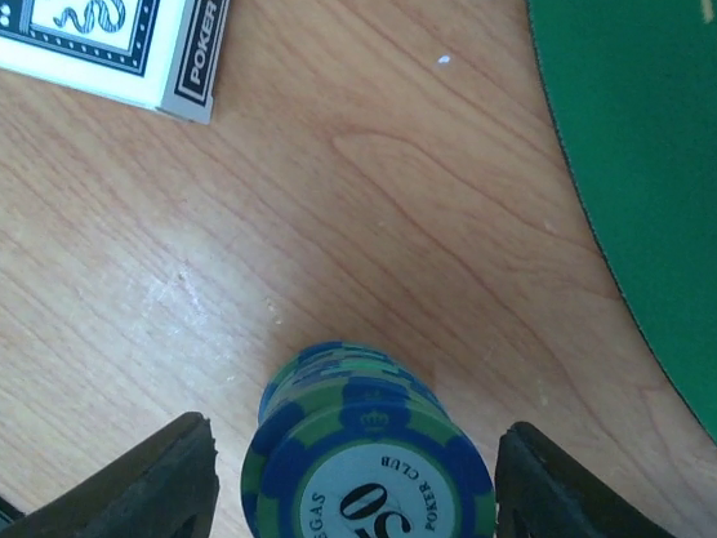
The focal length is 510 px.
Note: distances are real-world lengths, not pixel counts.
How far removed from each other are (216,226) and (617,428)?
0.355 ft

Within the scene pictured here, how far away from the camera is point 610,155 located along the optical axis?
112 mm

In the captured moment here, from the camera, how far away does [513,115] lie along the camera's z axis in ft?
0.37

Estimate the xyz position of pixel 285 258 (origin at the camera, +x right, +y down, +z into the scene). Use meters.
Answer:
(-0.017, -0.002, 0.119)

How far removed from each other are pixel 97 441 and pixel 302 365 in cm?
6.0

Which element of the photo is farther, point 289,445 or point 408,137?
point 408,137

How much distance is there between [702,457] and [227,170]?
133 mm

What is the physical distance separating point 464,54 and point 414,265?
0.158ft

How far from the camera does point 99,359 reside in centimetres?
12.3

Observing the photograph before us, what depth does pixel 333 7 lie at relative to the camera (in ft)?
0.36

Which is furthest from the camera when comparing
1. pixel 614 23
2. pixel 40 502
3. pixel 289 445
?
pixel 40 502

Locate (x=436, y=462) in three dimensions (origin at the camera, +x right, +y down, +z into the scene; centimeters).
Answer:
(1.2, 3.1, 8.0)

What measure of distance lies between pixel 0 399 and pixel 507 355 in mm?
127

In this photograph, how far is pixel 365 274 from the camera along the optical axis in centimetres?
11.9

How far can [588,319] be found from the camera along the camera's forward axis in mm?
119

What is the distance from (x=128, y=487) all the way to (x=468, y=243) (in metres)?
0.08

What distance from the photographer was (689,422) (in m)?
0.12

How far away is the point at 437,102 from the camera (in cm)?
11.3

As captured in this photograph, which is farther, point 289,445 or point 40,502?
point 40,502

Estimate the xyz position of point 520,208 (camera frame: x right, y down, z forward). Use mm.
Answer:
(37, -14, 116)

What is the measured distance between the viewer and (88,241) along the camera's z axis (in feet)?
0.39

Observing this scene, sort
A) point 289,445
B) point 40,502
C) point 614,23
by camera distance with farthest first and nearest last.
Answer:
point 40,502 > point 614,23 > point 289,445
